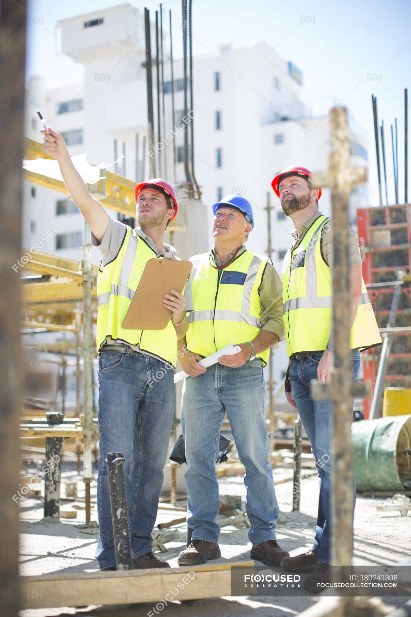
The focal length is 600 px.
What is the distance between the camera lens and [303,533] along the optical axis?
4691 millimetres

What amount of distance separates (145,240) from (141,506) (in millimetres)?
1614

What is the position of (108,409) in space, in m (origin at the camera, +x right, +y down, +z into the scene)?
(-0.53, 0.56, 3.33)

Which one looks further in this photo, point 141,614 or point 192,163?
point 192,163

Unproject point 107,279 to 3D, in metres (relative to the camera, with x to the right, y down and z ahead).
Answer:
(-0.59, -0.17, 3.59)

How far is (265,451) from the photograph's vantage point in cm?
394

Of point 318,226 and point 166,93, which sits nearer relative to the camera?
point 318,226

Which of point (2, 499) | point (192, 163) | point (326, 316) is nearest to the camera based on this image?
point (2, 499)

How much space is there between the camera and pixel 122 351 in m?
3.48

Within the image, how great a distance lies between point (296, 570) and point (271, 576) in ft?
0.49

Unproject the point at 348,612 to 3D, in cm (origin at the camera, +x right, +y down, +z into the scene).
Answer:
(40, 85, 168)

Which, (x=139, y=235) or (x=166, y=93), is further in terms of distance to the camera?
(x=166, y=93)

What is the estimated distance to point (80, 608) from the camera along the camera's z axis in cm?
291

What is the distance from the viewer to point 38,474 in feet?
28.4

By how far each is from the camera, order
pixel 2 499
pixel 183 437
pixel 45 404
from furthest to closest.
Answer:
pixel 45 404 > pixel 183 437 > pixel 2 499

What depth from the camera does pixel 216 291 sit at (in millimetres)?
4117

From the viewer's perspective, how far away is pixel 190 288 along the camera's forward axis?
4223 mm

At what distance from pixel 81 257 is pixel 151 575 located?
129ft

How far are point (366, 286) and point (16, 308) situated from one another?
346 inches

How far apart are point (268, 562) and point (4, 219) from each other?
2.89m

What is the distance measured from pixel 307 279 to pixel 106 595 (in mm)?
2084

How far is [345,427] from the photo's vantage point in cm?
176

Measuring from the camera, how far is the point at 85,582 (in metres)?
2.58
